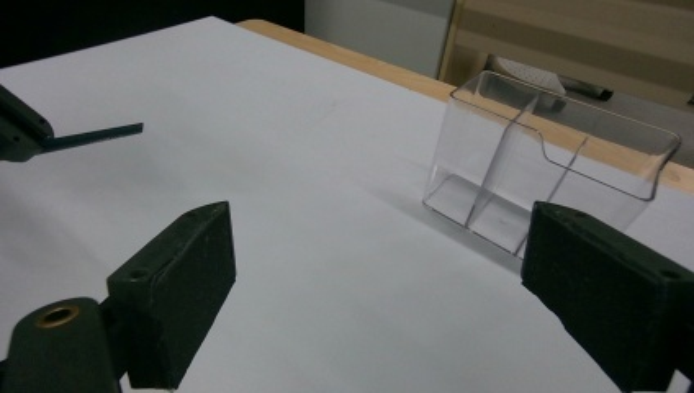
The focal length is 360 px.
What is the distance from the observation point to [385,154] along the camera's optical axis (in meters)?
0.35

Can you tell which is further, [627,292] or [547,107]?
[547,107]

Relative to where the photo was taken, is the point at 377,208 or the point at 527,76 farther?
the point at 527,76

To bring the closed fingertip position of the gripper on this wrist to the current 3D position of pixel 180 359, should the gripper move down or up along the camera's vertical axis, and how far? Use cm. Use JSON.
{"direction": "down", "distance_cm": 2.3}

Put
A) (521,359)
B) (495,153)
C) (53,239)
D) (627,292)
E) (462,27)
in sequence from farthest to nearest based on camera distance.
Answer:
(462,27) → (53,239) → (495,153) → (521,359) → (627,292)

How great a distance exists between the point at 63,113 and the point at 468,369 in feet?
1.47

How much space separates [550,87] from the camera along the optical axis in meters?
1.66

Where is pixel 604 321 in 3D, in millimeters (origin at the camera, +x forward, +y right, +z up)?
(74, 55, -26)

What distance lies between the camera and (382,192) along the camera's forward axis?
1.017 ft

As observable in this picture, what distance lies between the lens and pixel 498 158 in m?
0.23

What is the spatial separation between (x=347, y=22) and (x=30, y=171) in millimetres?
1546

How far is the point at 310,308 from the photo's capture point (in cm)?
22.6

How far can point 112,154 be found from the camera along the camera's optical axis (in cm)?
32.8

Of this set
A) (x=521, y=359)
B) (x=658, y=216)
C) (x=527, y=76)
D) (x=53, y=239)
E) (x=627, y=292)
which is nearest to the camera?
(x=627, y=292)

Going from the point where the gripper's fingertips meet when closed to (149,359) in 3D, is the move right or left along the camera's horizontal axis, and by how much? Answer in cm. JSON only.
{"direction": "left", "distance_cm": 4.4}

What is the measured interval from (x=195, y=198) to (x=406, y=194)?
0.18m

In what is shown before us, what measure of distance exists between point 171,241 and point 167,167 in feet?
0.91

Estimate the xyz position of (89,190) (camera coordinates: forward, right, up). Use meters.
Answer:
(0.292, -0.212, 0.005)

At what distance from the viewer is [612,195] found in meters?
0.20

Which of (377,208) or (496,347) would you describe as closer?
(496,347)

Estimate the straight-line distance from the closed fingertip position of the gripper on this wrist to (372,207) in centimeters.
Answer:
18.5

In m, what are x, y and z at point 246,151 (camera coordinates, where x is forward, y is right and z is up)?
(0.342, -0.095, 0.044)

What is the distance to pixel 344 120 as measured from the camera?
0.39m

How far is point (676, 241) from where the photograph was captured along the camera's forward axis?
291mm

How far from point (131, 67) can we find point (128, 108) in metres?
0.11

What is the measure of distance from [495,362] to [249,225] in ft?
0.62

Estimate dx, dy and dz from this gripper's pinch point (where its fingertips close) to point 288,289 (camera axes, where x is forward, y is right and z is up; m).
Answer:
(0.123, -0.046, -0.053)
